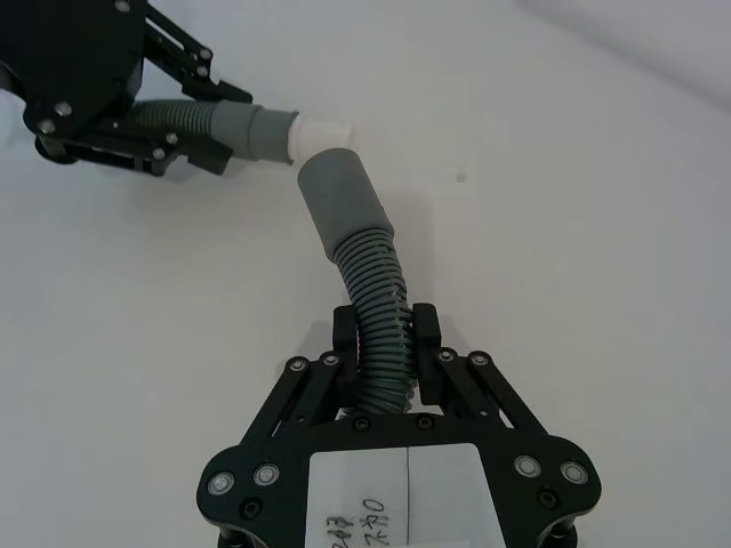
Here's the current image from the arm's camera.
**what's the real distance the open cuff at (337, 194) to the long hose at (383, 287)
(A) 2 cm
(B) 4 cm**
B

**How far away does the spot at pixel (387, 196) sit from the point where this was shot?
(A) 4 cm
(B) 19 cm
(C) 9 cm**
B

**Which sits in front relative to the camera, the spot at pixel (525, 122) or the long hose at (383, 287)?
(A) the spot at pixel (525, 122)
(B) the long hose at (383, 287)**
B

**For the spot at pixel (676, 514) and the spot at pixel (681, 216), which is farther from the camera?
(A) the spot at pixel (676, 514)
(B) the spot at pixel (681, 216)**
B

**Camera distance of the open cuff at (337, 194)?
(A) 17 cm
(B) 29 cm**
A

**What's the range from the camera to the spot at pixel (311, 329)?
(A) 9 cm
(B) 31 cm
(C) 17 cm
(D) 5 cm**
C

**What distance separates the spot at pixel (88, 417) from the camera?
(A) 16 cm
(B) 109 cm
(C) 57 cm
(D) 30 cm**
A

